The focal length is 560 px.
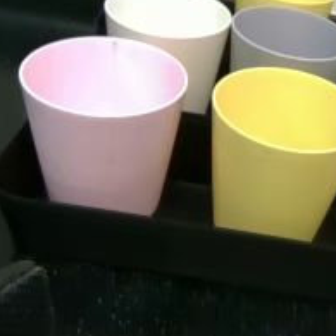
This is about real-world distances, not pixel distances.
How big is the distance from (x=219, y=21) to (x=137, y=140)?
13.1cm

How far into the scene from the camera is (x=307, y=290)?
0.929ft

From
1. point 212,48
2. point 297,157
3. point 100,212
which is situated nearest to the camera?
point 297,157

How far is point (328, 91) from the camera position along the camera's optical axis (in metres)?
0.288

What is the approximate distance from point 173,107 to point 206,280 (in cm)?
9.1

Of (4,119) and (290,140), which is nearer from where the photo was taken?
(290,140)

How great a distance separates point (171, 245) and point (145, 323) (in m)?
0.037

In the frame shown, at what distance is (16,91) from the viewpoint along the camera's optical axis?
42.1 centimetres

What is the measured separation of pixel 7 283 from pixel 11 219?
0.193 meters

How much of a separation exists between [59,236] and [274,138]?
0.123 m

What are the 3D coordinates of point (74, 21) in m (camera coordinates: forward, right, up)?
(0.507, -0.078, 0.128)

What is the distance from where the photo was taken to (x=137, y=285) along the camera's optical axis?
0.947ft

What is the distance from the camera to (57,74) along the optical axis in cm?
29.6

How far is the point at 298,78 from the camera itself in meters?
0.295

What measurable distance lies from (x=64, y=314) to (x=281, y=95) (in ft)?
0.504

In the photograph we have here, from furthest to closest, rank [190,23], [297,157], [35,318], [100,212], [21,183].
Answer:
[190,23] > [21,183] > [100,212] > [297,157] > [35,318]

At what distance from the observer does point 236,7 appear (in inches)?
16.27

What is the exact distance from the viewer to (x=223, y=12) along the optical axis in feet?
1.158

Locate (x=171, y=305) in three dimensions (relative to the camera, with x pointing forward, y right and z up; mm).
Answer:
(280, 3, -66)

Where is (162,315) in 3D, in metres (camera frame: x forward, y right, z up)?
(0.275, -0.001, -0.070)

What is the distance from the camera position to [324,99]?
29.0 centimetres

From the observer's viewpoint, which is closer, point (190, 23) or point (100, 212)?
point (100, 212)

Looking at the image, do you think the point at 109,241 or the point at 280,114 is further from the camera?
the point at 280,114
